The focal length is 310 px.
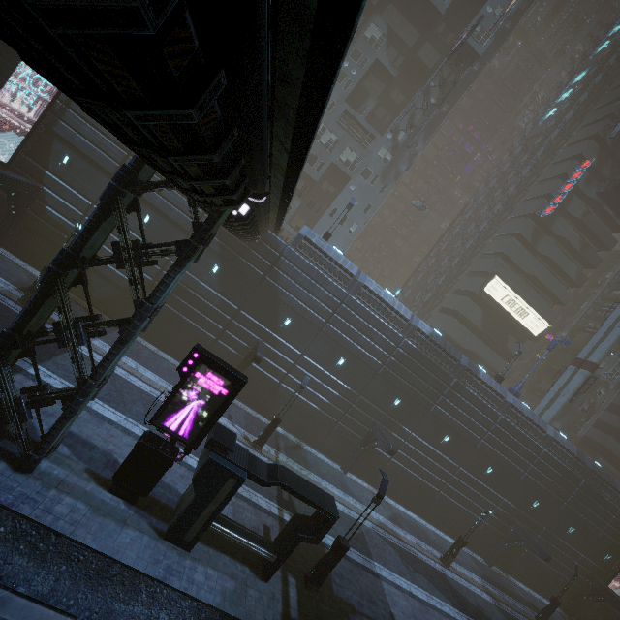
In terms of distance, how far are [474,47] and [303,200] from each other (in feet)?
79.9

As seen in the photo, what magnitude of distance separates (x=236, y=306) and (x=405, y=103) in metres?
36.8

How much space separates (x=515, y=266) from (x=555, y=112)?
964 inches

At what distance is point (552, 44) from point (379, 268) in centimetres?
5559

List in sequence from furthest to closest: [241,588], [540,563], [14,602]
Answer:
[540,563] > [241,588] > [14,602]

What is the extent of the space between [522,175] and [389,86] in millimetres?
21081

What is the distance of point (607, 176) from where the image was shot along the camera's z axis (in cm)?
3841

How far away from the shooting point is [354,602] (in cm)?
1425

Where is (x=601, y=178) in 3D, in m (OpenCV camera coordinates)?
(36.54, -16.47, 38.91)

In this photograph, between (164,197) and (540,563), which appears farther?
(540,563)

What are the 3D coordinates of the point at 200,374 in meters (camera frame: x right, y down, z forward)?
(-3.92, 2.30, 11.06)

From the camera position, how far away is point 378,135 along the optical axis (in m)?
36.6

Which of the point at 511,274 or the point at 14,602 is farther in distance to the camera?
the point at 511,274

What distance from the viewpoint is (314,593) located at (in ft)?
43.0

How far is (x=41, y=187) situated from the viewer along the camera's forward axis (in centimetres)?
2016

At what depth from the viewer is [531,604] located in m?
27.9

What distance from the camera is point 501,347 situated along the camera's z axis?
4141 cm

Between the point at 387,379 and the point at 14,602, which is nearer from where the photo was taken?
the point at 14,602

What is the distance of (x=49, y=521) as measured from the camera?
9.12 m

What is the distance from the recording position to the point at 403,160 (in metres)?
37.4

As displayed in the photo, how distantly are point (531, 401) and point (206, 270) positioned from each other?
5261cm

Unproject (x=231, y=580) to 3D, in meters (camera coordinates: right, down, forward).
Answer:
(-2.86, 9.81, 11.23)

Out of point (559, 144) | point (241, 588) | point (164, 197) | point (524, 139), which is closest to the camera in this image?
point (241, 588)
